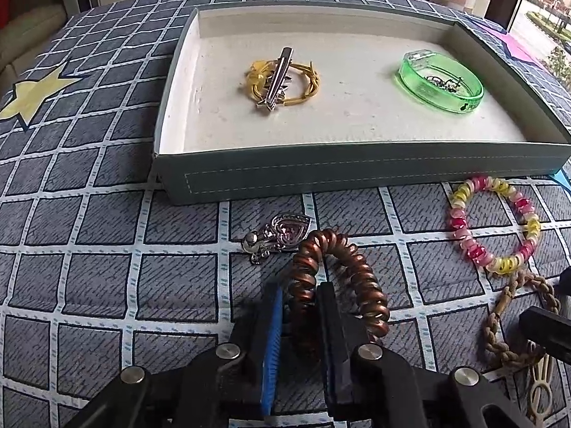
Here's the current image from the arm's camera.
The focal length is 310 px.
Query: To pick up the silver heart charm at pixel x=279, y=238, how wide is it across?
Result: 0.6 inches
Query: Looking at this picture, how long is the silver heart charm at pixel x=279, y=238?
Result: 1.3 inches
Query: If you measured straight from the silver heart charm at pixel x=279, y=238 to the shallow grey-green tray at pixel x=361, y=174 with a ruler, what would you get?
Result: 2.1 inches
Query: please estimate depth for the silver heart charm at pixel x=279, y=238
Result: 5.6 inches
Query: Find the distance between the checked blue cloth at pixel x=45, y=230 and the camera.
Result: 5.3 inches
